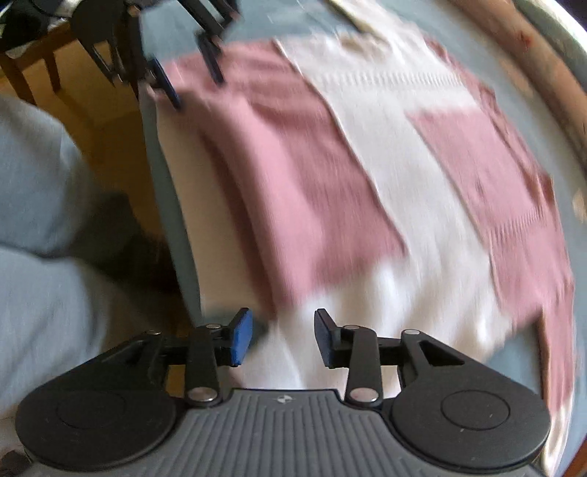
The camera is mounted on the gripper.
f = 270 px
Tell me the distance from the viewpoint to the surface at 375,102. Roughly is fine. Reply in plain English.
It's about 24 cm away.

Estimate depth: the surface at 414,28. Roughly is fine. Reply in plain English.
36 cm or so.

Figure out the depth difference between the surface at 486,266 and the closer surface at 166,201
Roughly is fine. Reply in plain English.
Close to 5 cm.

Find the depth of the surface at 406,217. Roughly is fine. Reply in plain English.
About 21 cm from the camera.

distance from camera to the surface at 307,178? Roughly is fine. Reply in plain English.
Roughly 19 cm from the viewpoint.

I'm checking: the surface at 480,345 further than 30 cm from the camera? (yes/no)
No

